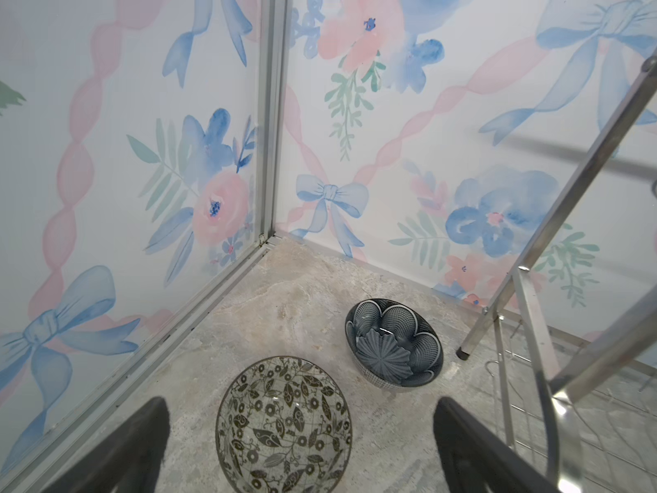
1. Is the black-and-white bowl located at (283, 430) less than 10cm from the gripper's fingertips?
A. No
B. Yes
A
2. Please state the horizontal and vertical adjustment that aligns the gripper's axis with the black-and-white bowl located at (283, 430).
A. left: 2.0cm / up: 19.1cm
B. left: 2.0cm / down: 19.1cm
B
